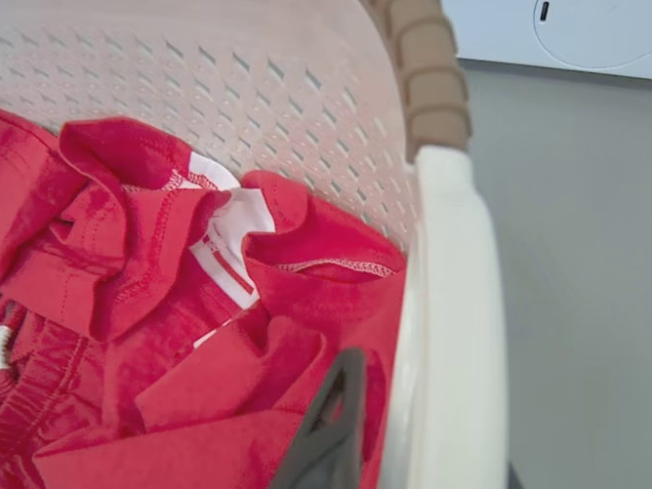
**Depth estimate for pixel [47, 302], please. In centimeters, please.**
Around 20.1 cm.

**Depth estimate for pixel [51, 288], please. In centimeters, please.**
Around 20.2 cm.

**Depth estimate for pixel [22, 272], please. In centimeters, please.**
Around 20.8 cm.

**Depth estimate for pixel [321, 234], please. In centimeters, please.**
Around 17.4 cm.

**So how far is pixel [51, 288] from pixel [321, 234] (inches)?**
Straight line: 4.3 in.

